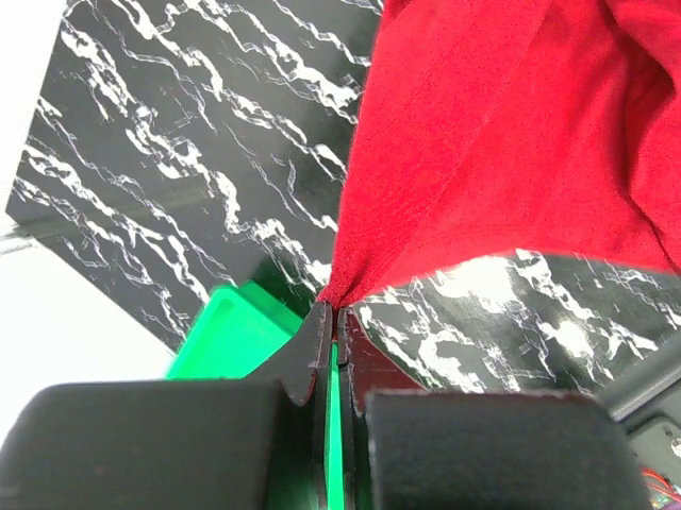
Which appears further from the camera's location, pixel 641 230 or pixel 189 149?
pixel 189 149

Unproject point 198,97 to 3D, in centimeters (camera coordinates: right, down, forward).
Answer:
(-15.4, -17.3, 44.2)

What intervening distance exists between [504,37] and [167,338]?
522mm

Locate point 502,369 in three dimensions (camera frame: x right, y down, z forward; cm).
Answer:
(17.1, 11.8, 44.0)

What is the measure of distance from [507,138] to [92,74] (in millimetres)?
455

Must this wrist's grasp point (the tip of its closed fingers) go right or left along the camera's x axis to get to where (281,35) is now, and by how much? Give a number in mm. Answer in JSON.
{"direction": "left", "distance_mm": 57}

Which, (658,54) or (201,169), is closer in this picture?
(658,54)

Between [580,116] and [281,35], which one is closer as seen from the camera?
[580,116]

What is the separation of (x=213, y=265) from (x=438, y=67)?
1.241ft

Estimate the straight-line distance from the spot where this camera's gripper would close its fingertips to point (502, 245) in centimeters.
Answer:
27.0

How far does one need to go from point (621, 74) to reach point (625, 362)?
0.266m

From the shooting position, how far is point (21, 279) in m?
0.565

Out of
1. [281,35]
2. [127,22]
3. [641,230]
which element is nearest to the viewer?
[641,230]

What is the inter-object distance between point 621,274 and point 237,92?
414 mm

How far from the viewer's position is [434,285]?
0.431 metres

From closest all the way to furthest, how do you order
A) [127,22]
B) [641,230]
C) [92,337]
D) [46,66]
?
[641,230], [127,22], [46,66], [92,337]

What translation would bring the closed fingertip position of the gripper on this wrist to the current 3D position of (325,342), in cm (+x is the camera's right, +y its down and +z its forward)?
(-0.2, 0.2, -4.5)

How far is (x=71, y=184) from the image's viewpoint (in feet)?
1.722

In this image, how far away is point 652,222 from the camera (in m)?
0.338

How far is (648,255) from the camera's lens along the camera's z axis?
0.356m

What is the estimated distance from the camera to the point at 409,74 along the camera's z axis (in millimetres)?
198

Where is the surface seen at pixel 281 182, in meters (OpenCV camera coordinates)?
(-0.065, -0.082, 0.445)

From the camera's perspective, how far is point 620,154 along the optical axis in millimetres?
335

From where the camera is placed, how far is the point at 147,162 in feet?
1.586

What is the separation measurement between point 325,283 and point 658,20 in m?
0.360

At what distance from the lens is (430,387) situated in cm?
47.1

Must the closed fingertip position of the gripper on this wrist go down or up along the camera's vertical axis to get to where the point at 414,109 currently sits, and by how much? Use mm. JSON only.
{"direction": "up", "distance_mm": 89}
